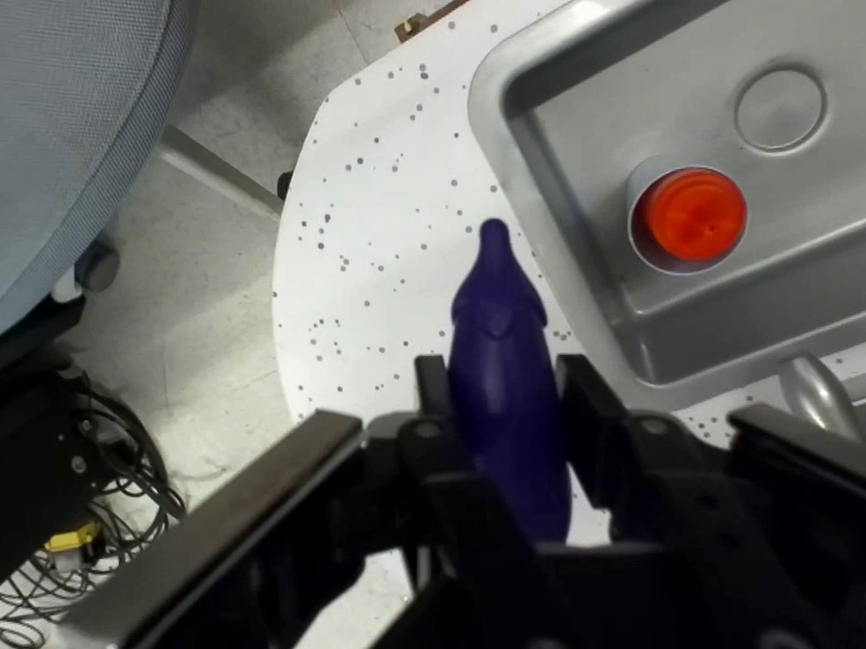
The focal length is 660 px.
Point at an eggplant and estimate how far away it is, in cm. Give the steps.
Position in the image: (501, 378)
Edges: (450, 393), (554, 376)
Size in the image = √((554 - 450)² + (393 - 376)²) = 105 px
Real size ≈ 2.4 cm
Distance = focal length · real size / size in the image = 660 · 2.4 / 105 = 15.1 cm
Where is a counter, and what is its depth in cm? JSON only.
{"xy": [354, 306], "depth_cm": 33.9}
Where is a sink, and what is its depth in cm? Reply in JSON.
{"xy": [860, 163], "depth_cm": 32.9}
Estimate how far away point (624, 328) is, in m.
0.333
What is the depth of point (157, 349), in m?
1.020
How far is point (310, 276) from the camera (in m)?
0.338
